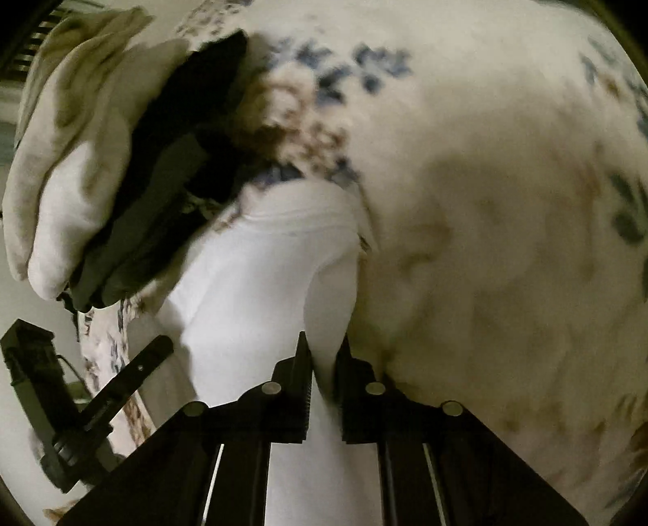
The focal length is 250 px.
Depth of the white garment seen at [258, 283] from the viewer? Give it in centimetres. Tell me briefly.
=> About 15.4cm.
I need to know which is nearer the camera, the surface at [368, 139] or the surface at [269, 64]. Tell me briefly.
=> The surface at [368, 139], I think.
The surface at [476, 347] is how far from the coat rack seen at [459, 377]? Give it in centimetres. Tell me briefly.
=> This photo doesn't show any coat rack.
